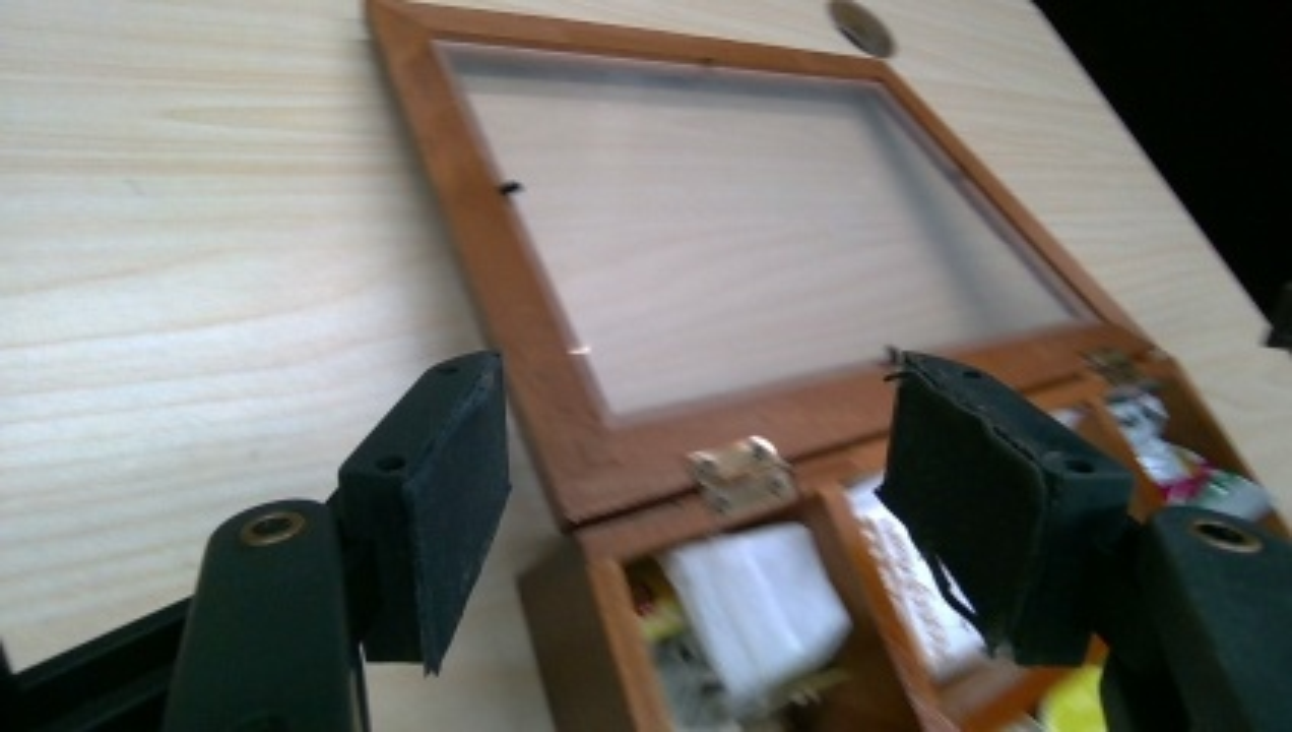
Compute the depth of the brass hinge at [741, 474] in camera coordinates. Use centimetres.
15.2
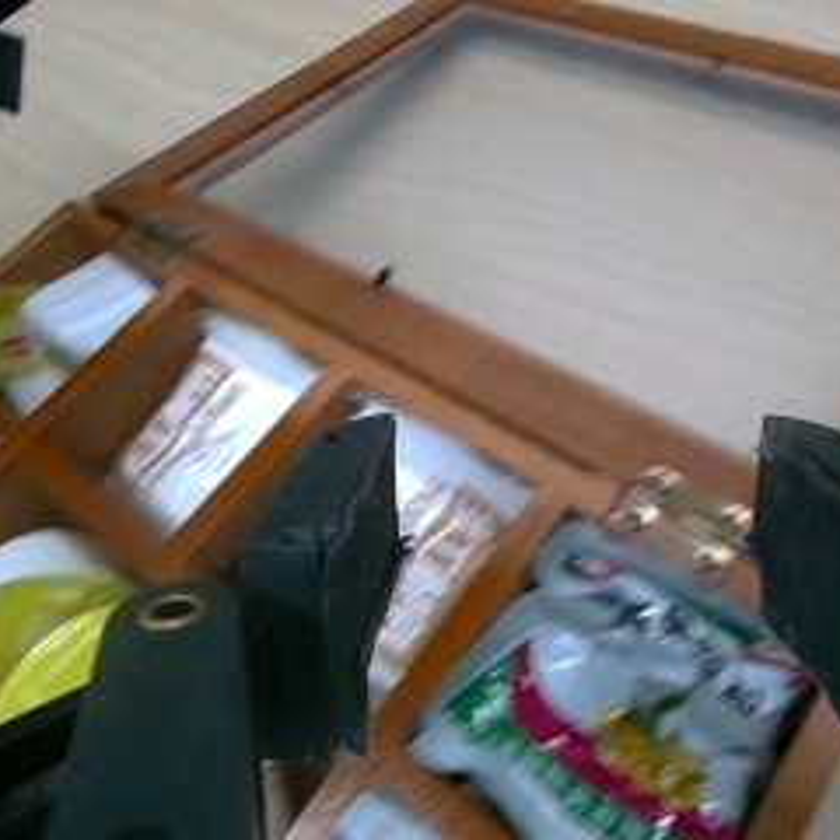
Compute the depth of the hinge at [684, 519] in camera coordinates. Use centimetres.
14.8
